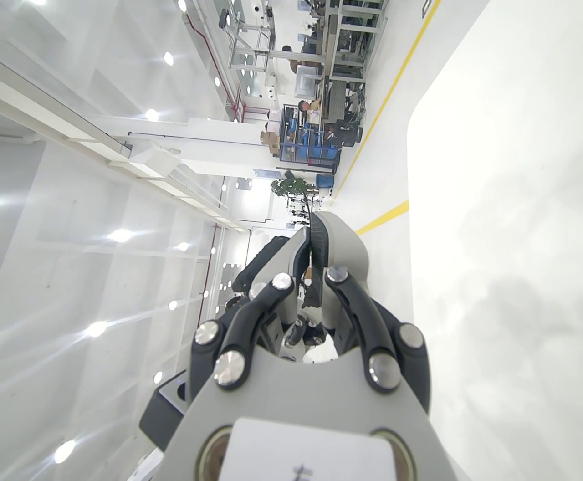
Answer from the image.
How far are the surface at (x=203, y=206) and the surface at (x=258, y=231) from each other? -> approx 205 cm
Which of the surface at (x=134, y=173) and the surface at (x=258, y=231) is at the greater distance from the camera? -> The surface at (x=258, y=231) is further away.
If I'm looking through this camera, how far away is the surface at (x=498, y=143)? -> That's 24 cm.
How far back from the lens is the surface at (x=114, y=165)? -> Estimated at 401 cm.
From the surface at (x=176, y=312), how far is the surface at (x=324, y=21)? -> Roughly 712 cm.
distance camera the surface at (x=176, y=312) -> About 549 cm.
